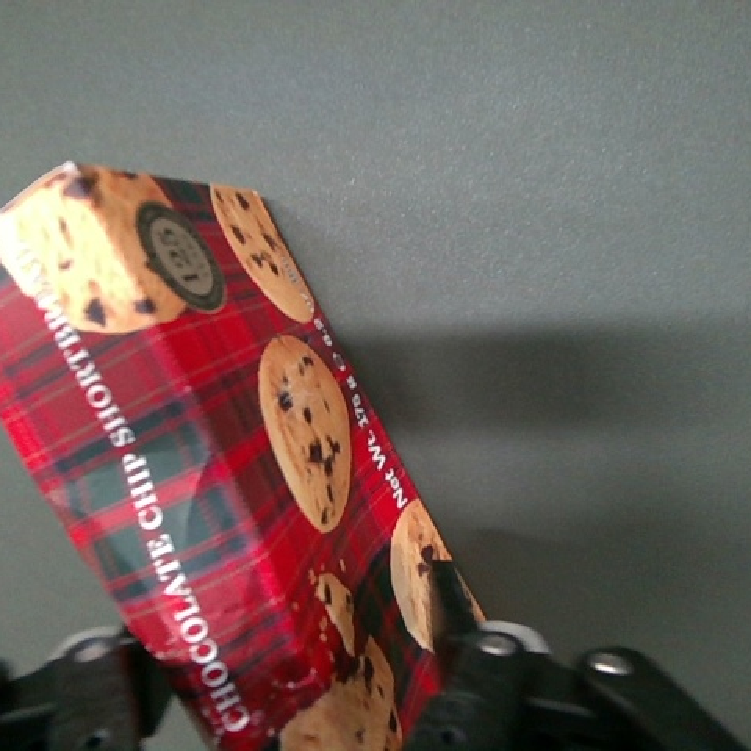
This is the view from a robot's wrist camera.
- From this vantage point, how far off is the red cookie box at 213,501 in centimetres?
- 11 centimetres
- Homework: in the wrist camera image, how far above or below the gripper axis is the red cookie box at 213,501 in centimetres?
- up 4 centimetres
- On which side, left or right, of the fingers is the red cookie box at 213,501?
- left
